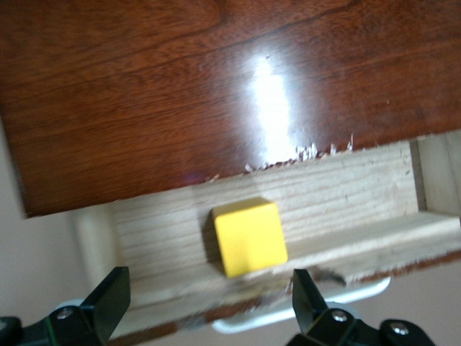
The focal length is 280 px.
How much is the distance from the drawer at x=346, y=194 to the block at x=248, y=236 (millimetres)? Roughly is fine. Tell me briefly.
Best guess: 118mm.

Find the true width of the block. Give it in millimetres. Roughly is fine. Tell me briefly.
Something like 52mm.

